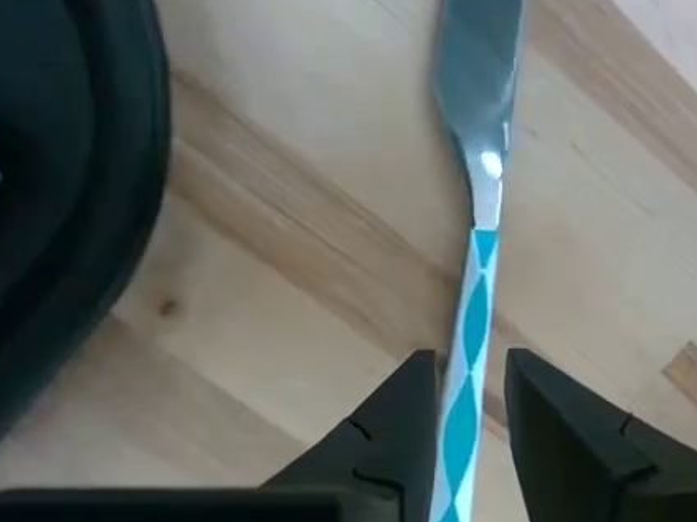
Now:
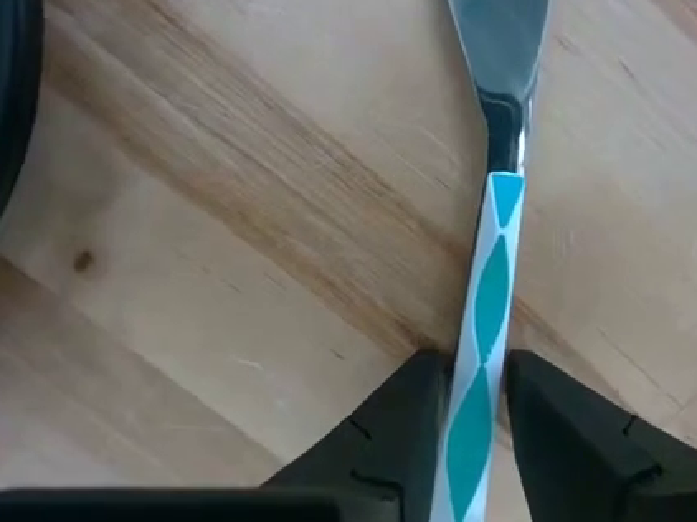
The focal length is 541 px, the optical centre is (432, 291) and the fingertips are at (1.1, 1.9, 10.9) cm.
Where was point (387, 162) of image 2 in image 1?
[399, 220]
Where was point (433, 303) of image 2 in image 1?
[436, 324]
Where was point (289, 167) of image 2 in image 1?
[329, 229]
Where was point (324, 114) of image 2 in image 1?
[356, 190]
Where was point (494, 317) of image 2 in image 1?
[478, 336]
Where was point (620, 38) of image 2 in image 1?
[570, 127]
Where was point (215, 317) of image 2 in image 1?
[270, 346]
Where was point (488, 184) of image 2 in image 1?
[471, 237]
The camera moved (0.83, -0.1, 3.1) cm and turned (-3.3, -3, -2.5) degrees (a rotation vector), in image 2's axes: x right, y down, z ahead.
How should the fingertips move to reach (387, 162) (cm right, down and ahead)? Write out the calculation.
In image 1: (399, 220)
Lens distortion: small
Without the rotation = (399, 220) rotated by (3.3, 3, 2.5) degrees = (431, 187)
Parallax in x = 431 − 387 = 44 px
Pixels from centre = 431 − 432 = -1 px
Depth = (focal length × move right − pixels from centre × move ahead) / parallax = (541 × 0.83 − (-1) × 3.1) / 44 = (449.03 − (-3.1)) / 44 = 452.13 / 44 = 10.3 cm
Right of the camera = (x − centre x) × depth / focal length = (387 − 432) × 10.3 / 541 = -0.9 cm
Down from the camera = (y − centre y) × depth / focal length = (162 − 291) × 10.3 / 541 = -2.5 cm
Offset = (right, down, depth) − fingertips = (-0.9, -2.5, 10.3) − (1.1, 1.9, 10.9) = (-2.0, -4.4, -0.6) cm
Between the fingers? no
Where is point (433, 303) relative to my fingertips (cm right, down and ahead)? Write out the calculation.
In image 1: (436, 324)
Lens distortion: small
Without the rotation = (436, 324) rotated by (3.3, 3, 2.5) degrees = (464, 294)
Parallax in x = 464 − 433 = 31 px
Pixels from centre = 464 − 432 = 32 px
Depth = (focal length × move right − pixels from centre × move ahead) / parallax = (541 × 0.83 − 32 × 3.1) / 31 = (449.03 − 99.2) / 31 = 349.83 / 31 = 11.3 cm
Right of the camera = (x − centre x) × depth / focal length = (433 − 432) × 11.3 / 541 = 0.0 cm
Down from the camera = (y − centre y) × depth / focal length = (303 − 291) × 11.3 / 541 = 0.3 cm
Offset = (right, down, depth) − fingertips = (0.0, 0.3, 11.3) − (1.1, 1.9, 10.9) = (-1.1, -1.6, 0.4) cm
Between the fingers? maybe
